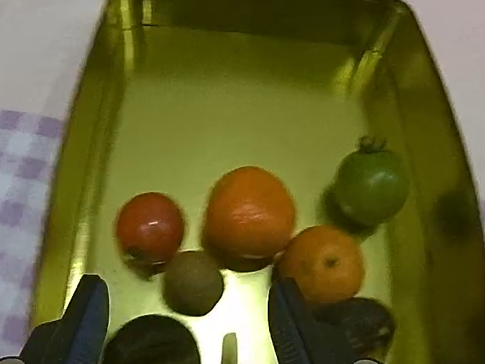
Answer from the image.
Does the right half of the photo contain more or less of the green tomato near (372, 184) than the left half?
More
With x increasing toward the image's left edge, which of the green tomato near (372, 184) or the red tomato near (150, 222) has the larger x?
The red tomato
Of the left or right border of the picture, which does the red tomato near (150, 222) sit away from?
Right
